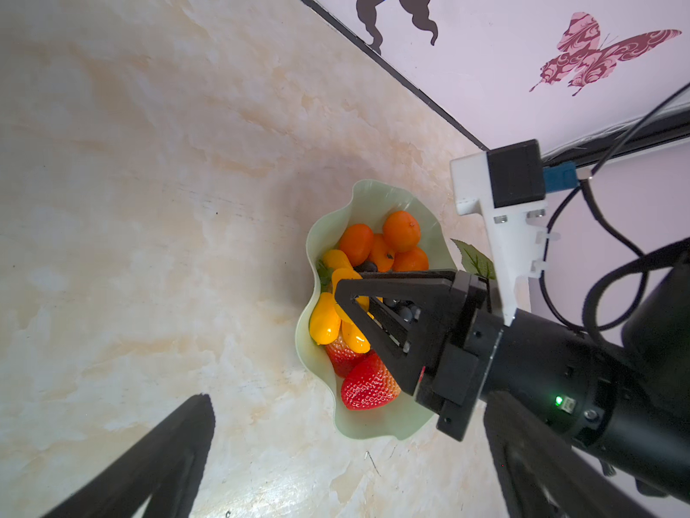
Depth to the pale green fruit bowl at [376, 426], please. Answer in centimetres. That's 24.9 cm.
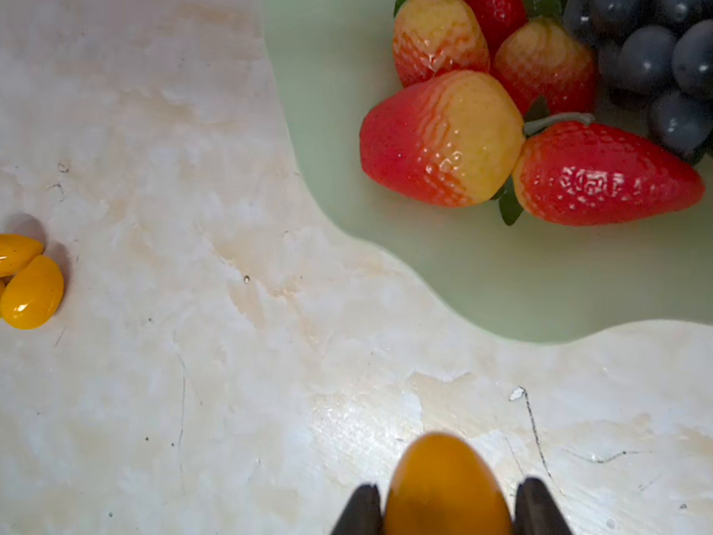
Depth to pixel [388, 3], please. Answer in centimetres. That's 20.2 cm.
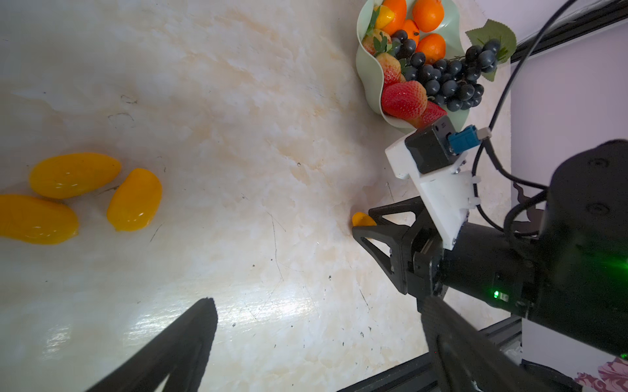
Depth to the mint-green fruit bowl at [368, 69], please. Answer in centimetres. That's 23.6 cm.
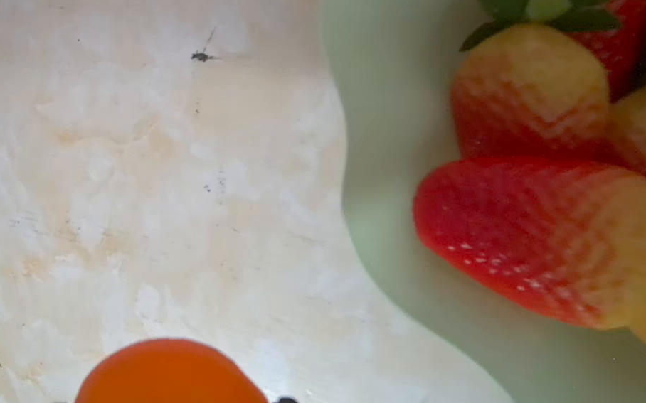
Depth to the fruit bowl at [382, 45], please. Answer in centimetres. That's 16.3 cm.
